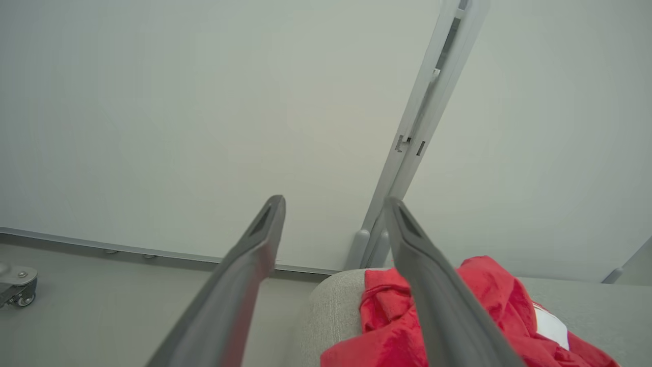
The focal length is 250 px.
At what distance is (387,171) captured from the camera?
60.2cm

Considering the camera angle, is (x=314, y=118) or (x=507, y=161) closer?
(x=314, y=118)

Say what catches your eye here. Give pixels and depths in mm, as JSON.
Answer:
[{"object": "seat", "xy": [331, 306], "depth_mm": 341}, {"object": "clothing", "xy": [387, 326], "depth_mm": 233}]

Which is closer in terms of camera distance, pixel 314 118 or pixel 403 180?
pixel 314 118

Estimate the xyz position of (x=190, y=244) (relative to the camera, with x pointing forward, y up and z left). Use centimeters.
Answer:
(64.1, -16.1, 35.0)

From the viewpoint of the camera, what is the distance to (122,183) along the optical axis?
54.8 centimetres

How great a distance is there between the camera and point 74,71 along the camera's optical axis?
17.25 inches

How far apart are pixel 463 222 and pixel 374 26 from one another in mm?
548

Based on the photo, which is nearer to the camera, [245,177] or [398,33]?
[398,33]

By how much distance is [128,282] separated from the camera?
623mm

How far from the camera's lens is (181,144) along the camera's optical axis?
0.521 meters

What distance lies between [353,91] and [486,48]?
0.279m

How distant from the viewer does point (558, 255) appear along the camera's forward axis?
78.2 cm

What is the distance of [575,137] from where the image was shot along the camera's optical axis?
1.947 feet

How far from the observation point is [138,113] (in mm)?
485

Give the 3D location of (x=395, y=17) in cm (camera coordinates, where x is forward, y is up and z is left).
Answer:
(45.3, 30.5, -12.8)

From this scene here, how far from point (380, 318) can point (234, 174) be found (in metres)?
0.428

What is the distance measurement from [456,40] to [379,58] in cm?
15.9
